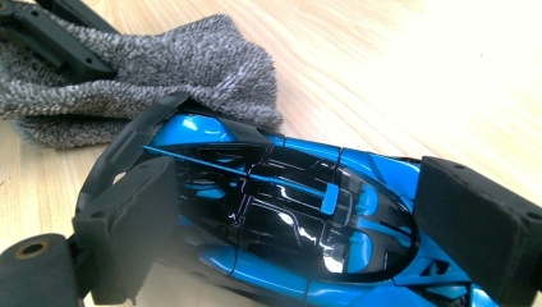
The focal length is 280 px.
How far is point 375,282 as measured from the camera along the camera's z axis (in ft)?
0.283

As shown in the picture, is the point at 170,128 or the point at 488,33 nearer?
the point at 170,128

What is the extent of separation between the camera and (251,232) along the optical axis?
9.1 centimetres

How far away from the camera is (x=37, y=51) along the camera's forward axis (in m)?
0.124

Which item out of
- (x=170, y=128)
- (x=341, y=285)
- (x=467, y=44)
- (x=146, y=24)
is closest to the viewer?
(x=341, y=285)

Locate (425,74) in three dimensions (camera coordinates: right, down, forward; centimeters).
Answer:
(10.1, -5.1, 17.9)

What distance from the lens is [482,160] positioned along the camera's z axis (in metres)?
0.138

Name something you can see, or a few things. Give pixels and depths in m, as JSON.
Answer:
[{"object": "toy car", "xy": [269, 211], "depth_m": 0.092}, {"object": "cloth", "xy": [160, 82], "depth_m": 0.132}]

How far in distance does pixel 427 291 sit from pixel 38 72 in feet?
0.598

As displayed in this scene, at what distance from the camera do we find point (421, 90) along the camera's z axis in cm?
17.0

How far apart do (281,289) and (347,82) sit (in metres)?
0.135

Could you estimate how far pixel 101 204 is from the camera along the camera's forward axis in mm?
60

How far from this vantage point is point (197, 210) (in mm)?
96

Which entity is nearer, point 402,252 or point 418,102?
point 402,252

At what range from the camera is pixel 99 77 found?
13.1cm

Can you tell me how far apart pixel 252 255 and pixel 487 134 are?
0.141 meters

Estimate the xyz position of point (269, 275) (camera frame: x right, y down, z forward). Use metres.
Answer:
(0.000, 0.039, 0.089)

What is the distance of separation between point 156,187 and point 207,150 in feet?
0.133
